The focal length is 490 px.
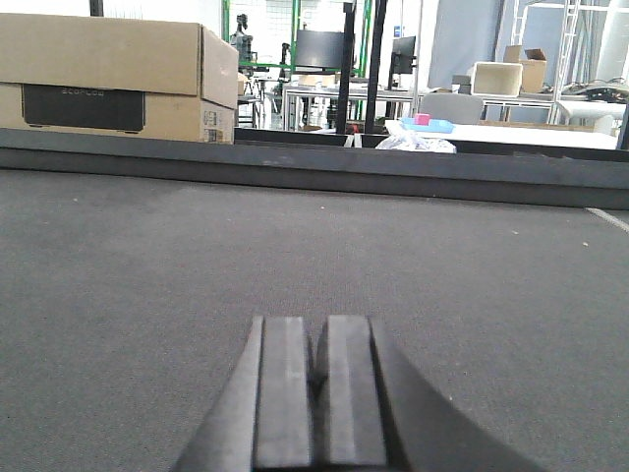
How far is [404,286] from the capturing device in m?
0.545

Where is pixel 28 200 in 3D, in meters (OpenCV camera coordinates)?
(-0.457, -0.032, 0.779)

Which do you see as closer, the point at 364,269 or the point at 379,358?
the point at 379,358

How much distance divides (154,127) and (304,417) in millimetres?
932

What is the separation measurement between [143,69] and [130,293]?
0.559 metres

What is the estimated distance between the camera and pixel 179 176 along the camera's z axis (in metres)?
0.944

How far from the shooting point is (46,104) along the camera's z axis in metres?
0.939

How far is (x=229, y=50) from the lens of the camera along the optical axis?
1.074 metres

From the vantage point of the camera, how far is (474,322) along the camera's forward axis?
477 mm

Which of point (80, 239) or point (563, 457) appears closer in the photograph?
point (563, 457)

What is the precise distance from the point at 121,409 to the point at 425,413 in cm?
31.4

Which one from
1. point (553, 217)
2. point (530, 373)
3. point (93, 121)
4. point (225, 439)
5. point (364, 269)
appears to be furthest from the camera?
point (93, 121)

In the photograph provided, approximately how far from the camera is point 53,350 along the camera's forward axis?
1.313 ft

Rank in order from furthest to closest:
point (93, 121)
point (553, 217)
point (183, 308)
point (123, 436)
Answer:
point (93, 121), point (553, 217), point (183, 308), point (123, 436)

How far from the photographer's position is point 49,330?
0.427 metres

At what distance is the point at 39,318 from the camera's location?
0.447m

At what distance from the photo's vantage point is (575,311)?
50.6 centimetres

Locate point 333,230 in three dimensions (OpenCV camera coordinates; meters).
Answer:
(0.028, 0.016, 0.713)

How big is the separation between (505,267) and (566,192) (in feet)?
1.271

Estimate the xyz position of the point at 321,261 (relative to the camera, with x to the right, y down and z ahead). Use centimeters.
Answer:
(0.9, 5.1, 60.2)

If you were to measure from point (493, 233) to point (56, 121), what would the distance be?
0.826m

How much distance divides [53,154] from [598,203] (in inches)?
40.68
